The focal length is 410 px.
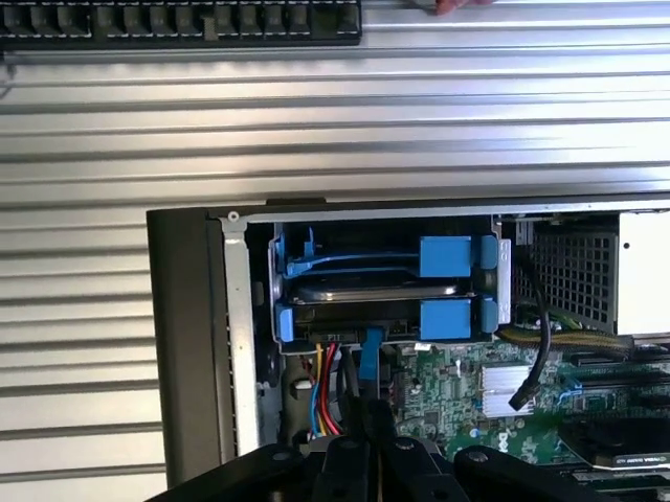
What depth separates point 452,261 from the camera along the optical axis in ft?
0.695

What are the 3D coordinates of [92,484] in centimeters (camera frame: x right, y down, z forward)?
(-22.3, 21.1, 37.6)

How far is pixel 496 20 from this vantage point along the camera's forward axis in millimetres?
362

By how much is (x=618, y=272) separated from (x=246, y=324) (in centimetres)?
18.8

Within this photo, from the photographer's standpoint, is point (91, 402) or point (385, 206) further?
point (91, 402)

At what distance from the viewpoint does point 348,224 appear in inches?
9.97

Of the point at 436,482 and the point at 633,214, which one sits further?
the point at 633,214

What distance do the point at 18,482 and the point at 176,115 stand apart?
1.190 ft

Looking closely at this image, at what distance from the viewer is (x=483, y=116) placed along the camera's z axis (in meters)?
0.369

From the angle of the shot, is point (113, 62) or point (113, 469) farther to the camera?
point (113, 469)

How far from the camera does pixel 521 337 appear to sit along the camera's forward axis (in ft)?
0.923

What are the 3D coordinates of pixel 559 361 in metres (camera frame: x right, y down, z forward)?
(0.201, 0.094, 0.364)

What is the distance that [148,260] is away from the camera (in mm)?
364

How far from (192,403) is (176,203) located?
0.701ft

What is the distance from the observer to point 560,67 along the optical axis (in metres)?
0.369

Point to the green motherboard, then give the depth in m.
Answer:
[476, 402], 0.363 m

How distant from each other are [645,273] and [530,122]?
0.692ft

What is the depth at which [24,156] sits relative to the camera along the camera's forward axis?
13.80 inches
